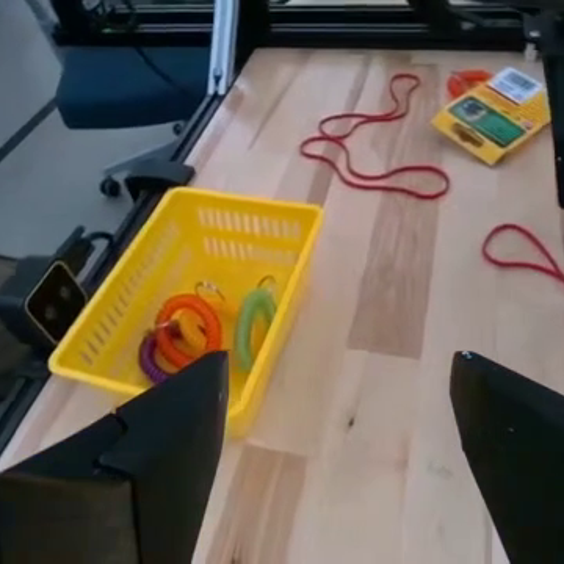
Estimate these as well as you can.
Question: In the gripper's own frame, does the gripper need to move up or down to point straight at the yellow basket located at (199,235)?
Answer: down

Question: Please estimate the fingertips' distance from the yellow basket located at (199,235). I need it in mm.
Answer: 276

